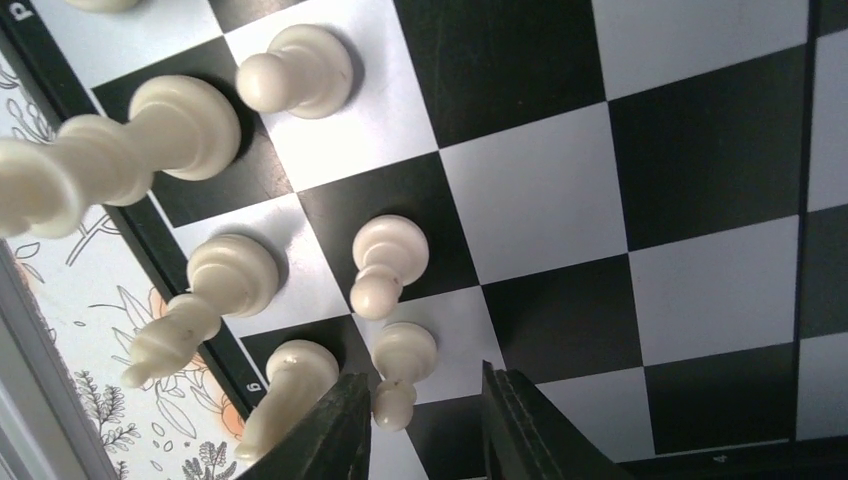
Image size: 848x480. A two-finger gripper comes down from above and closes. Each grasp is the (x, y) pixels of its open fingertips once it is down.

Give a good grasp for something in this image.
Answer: [[287, 214], [490, 291]]

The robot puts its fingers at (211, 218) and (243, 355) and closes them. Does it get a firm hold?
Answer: Yes

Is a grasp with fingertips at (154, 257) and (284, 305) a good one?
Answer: Yes

